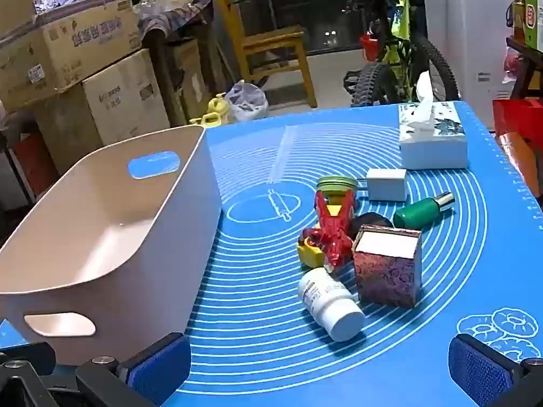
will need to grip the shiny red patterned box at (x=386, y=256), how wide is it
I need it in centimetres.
That'd be about 5.8cm.
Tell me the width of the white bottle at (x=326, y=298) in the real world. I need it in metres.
Looks like 0.036m.
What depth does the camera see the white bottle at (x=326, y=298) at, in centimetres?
It's roughly 33.2cm from the lens.
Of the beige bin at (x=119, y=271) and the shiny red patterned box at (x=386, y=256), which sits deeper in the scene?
The shiny red patterned box, I'd say.
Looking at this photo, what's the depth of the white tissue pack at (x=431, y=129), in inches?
Estimated at 20.4in.
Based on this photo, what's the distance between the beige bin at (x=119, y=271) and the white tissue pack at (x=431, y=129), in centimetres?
I'd say 42.2cm.
